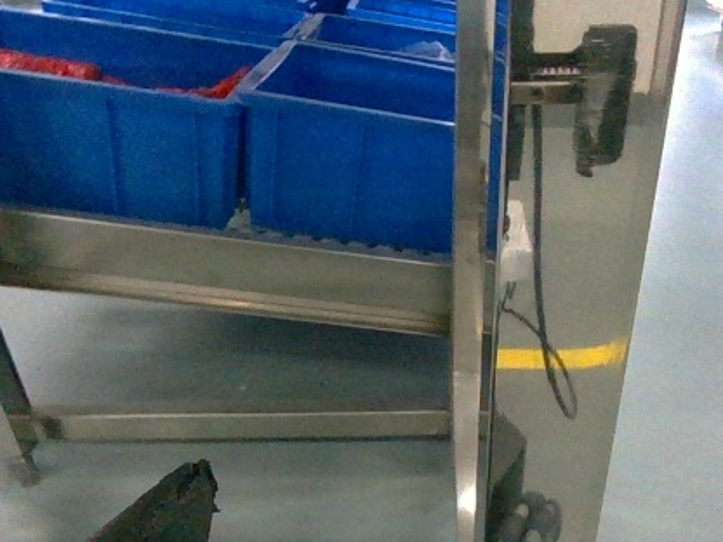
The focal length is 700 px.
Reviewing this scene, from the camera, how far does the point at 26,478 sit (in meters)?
0.924

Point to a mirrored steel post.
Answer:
(557, 311)

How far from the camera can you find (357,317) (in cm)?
90.7

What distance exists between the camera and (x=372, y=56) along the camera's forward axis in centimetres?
113.3

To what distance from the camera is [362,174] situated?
2.876 feet

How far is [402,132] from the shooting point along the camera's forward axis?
846 mm

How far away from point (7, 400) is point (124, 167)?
0.315m

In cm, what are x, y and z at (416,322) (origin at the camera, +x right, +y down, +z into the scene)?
(7.3, 6.8, 91.0)

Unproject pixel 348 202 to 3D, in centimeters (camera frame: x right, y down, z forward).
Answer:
(-1.5, -8.5, 89.5)

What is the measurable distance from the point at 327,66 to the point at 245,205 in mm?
327

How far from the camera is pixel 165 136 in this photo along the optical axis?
86.1 centimetres

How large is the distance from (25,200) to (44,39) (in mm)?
354

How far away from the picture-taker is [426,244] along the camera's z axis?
0.920m

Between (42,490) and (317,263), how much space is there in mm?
463

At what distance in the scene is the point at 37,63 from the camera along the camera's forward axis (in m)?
1.112
